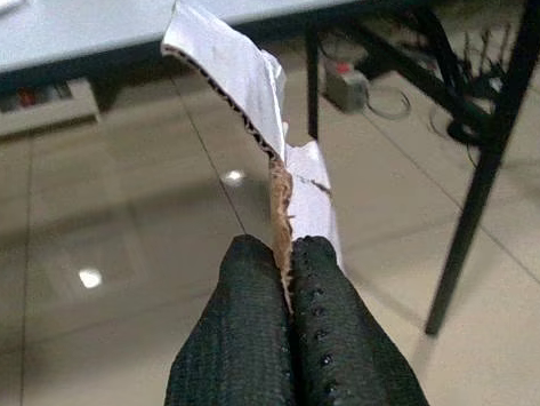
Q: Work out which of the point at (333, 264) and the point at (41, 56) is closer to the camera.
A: The point at (333, 264)
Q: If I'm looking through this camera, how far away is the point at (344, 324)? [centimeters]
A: 6.6 cm
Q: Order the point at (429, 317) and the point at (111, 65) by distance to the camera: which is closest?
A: The point at (111, 65)
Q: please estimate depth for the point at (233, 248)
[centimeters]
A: 8.9 cm
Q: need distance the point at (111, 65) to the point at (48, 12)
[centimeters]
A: 10.1 cm
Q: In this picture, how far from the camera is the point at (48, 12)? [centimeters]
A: 40.3 cm
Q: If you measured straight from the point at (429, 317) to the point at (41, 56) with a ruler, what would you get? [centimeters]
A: 84.2 cm
